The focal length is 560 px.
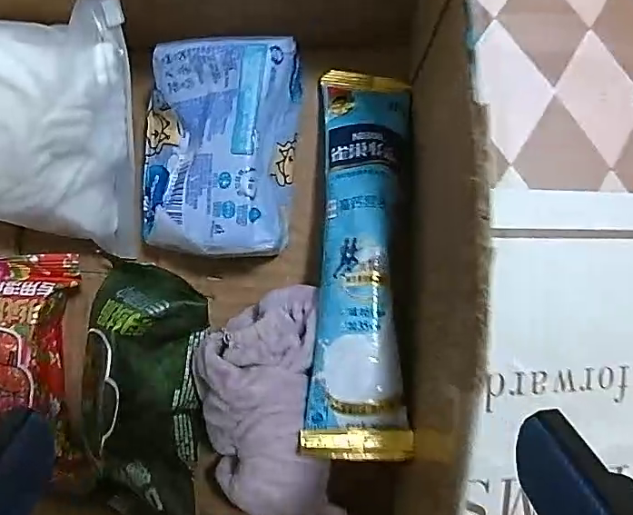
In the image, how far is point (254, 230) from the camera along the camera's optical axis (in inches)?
8.64

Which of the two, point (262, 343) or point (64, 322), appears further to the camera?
point (64, 322)

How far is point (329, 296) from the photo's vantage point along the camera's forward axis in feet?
0.716

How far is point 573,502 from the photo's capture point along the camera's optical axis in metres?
0.086

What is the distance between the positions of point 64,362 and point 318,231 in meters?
0.142

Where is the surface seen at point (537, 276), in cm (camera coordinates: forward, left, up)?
(26.0, -10.9, -0.9)

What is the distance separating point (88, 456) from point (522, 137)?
264 mm

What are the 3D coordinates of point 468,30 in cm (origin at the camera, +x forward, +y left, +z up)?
(15.3, -4.6, 6.7)

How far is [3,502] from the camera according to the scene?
83 millimetres

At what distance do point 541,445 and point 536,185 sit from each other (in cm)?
19.0

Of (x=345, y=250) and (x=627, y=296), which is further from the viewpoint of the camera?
(x=627, y=296)

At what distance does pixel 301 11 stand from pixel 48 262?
0.163 meters

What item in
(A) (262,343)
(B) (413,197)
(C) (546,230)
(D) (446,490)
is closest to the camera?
(D) (446,490)

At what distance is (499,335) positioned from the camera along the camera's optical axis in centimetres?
25.8

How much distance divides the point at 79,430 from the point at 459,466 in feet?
0.612

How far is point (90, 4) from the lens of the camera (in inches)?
8.08

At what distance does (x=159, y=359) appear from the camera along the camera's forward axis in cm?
22.1

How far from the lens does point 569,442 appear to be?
95mm

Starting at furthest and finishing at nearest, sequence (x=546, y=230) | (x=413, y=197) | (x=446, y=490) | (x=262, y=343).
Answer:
(x=546, y=230) > (x=413, y=197) > (x=262, y=343) > (x=446, y=490)

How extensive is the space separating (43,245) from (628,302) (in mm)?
303

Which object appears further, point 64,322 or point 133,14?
point 64,322

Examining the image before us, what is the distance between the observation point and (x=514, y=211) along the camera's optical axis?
263mm

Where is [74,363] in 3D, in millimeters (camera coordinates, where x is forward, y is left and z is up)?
(257, 120, -53)
